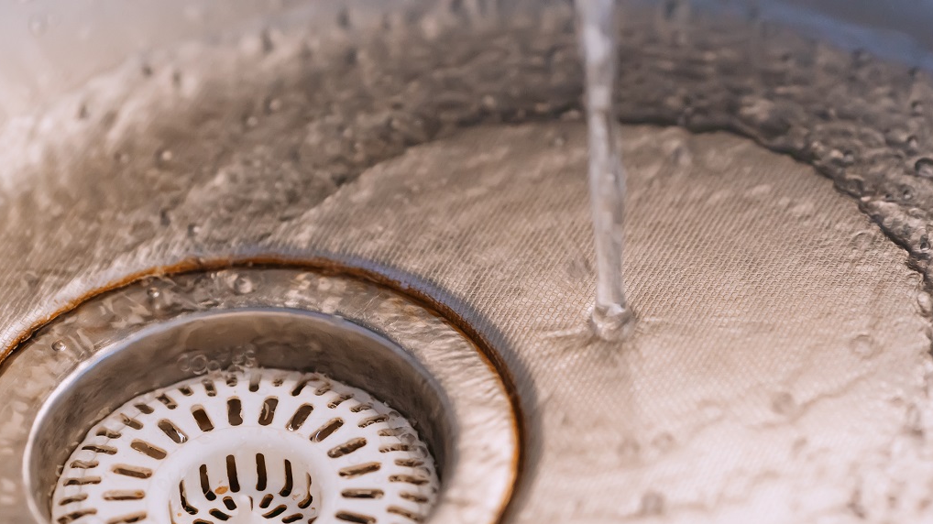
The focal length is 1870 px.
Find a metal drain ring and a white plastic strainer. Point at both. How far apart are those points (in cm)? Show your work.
Metal drain ring: at (233, 351), depth ≈ 40.6 cm
White plastic strainer: at (243, 488), depth ≈ 39.5 cm
Offset across the image ≈ 2.9 cm
Depth offset = 40.6 − 39.5 = 1.1 cm
Distance = √(offset across the image² + depth offset²) = √(2.9² + 1.1²) = 3.1 cm
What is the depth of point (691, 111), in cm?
43.5
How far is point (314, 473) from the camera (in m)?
0.388
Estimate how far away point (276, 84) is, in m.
0.440
